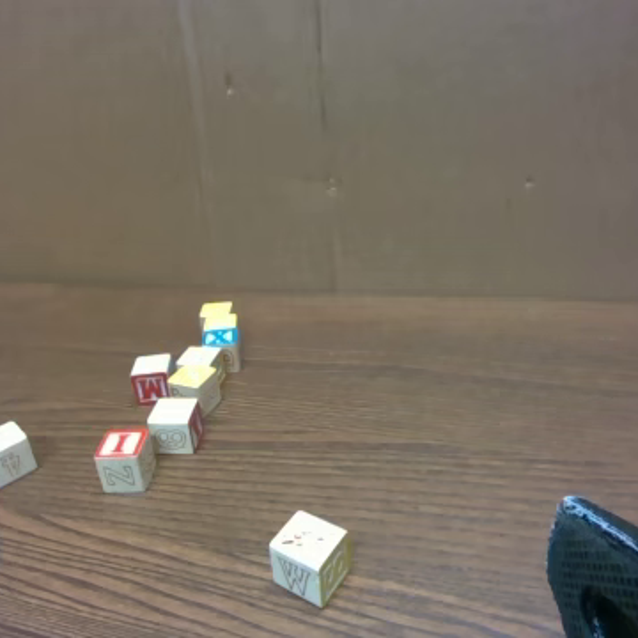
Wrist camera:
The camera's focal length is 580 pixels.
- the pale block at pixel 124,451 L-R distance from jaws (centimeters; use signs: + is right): -9.5
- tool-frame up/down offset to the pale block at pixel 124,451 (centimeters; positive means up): -16.5
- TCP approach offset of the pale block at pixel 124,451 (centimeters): 23.3
